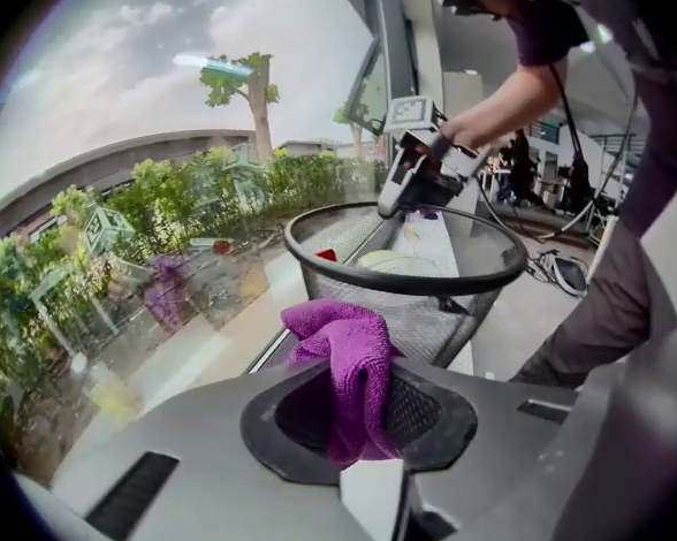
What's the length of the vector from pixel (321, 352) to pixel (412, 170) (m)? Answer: 0.244 m.
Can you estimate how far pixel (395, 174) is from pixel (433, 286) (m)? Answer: 0.191 m.
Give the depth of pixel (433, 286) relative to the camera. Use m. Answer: 0.093 m.
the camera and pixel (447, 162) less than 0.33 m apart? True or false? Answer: True.
